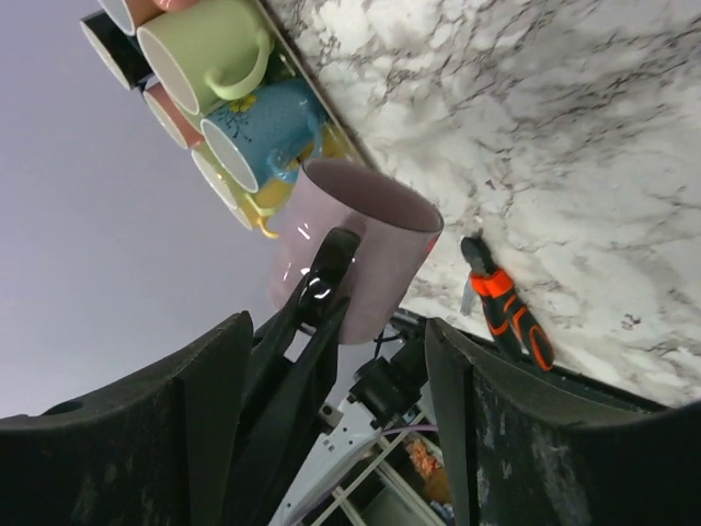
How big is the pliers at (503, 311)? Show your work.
True span ~ 13.4 cm
Opposite edges: (461, 244), (535, 362)
Span in pixels = sqrt((535 - 461)**2 + (362 - 244)**2) = 139 px
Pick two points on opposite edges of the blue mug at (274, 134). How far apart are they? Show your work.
True span ~ 11.9 cm
Opposite edges: (220, 162), (323, 110)
Span in pixels = sqrt((323 - 220)**2 + (162 - 110)**2) = 115 px
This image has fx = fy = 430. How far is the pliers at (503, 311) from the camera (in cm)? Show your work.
Depth = focal length * true span / span in pixels = 430 * 13.4 / 139 = 41.5 cm
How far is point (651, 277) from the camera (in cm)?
26.1
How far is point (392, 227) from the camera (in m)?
0.211
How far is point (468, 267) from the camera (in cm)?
42.6
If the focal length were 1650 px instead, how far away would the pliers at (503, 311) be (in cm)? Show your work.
Depth = focal length * true span / span in pixels = 1650 * 13.4 / 139 = 159.1 cm
